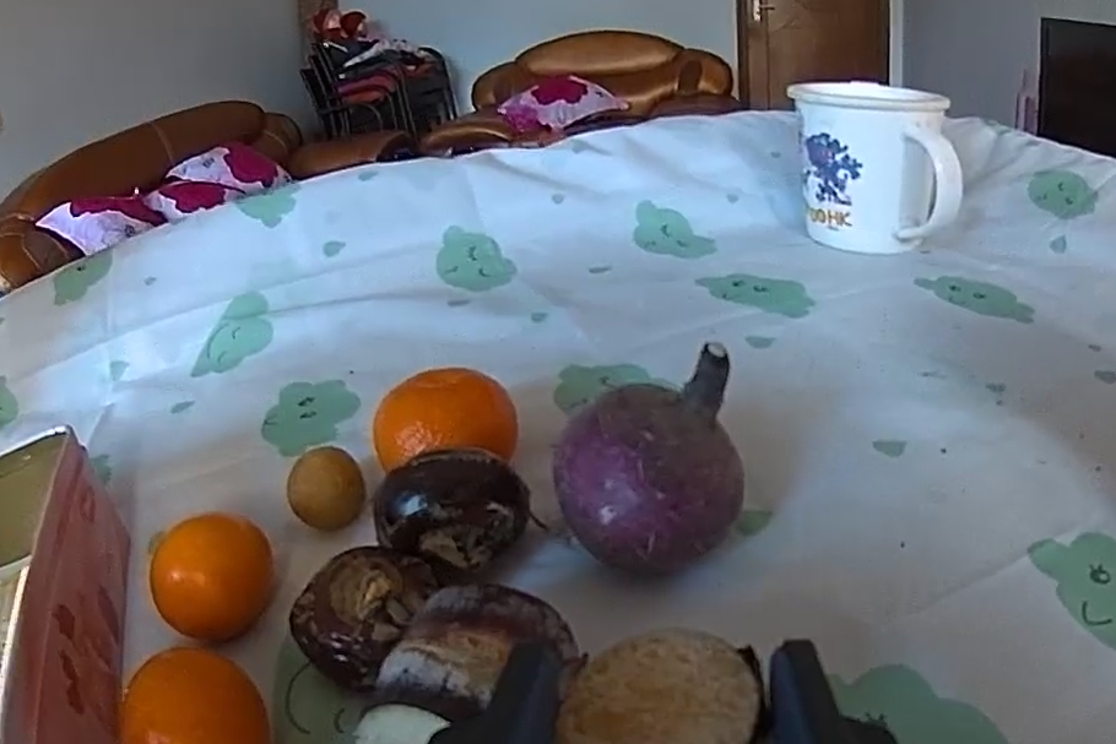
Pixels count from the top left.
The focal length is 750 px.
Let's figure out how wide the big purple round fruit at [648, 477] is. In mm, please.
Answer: 47 mm
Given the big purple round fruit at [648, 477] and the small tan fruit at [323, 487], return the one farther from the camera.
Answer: The small tan fruit
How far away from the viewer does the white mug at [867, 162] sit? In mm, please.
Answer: 386 mm
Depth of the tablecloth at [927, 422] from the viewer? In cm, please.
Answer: 25.7 cm
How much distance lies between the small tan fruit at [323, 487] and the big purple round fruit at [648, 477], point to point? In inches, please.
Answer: 4.2 in
